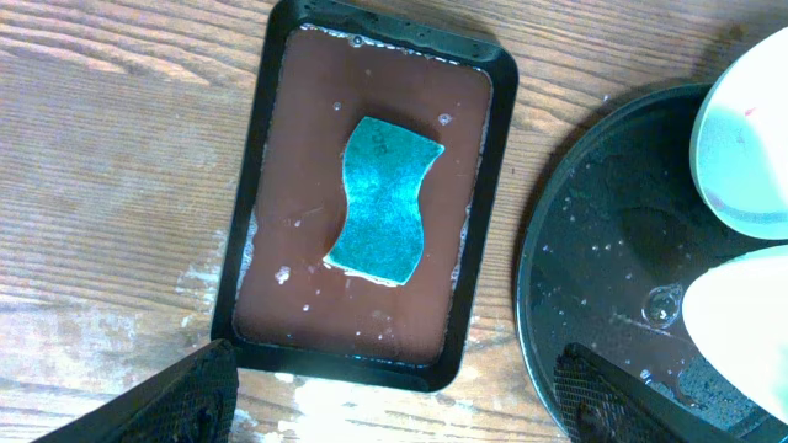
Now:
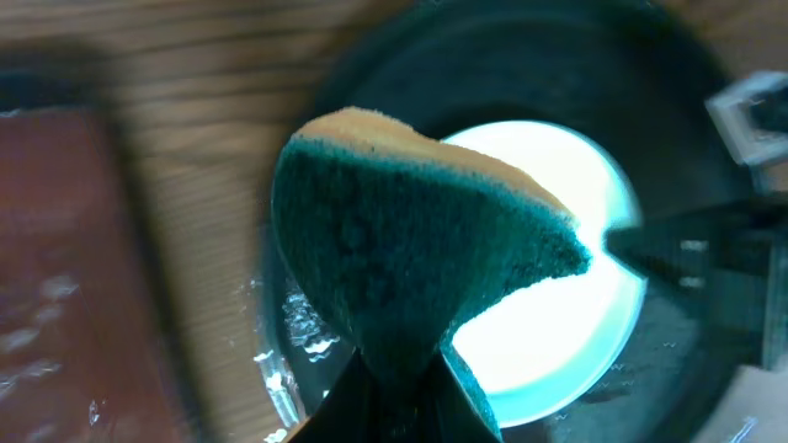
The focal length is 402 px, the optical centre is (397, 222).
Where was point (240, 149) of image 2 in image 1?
[535, 127]
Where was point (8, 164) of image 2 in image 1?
[423, 86]
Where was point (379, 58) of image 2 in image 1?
[636, 106]
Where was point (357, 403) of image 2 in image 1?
on the gripper
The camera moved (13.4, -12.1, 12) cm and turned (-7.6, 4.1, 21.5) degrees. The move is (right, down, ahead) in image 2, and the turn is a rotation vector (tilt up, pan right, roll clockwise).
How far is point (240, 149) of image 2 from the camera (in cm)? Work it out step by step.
Match in image 1: (535, 127)
Lens distortion: small
With the camera's turn undone = (535, 127) rotated by (7.6, -4.1, -21.5) degrees = (455, 31)
Parallax in x = 455 - 240 = 215 px
Pixels from centre = 455 - 397 = 58 px
Depth = (focal length * move right - pixels from centre * move ahead) / parallax = (402 * 13.4 - 58 * 12) / 215 = (5386.8 - 696) / 215 = 4690.8 / 215 = 21.8 cm
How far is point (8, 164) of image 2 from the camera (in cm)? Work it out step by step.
Match in image 1: (423, 86)
Lens distortion: small
With the camera's turn undone = (423, 86) rotated by (7.6, -4.1, -21.5) degrees = (331, 30)
Parallax in x = 331 - 8 = 323 px
Pixels from centre = 331 - 397 = -66 px
Depth = (focal length * move right - pixels from centre * move ahead) / parallax = (402 * 13.4 - (-66) * 12) / 323 = (5386.8 - (-792)) / 323 = 6178.8 / 323 = 19.1 cm
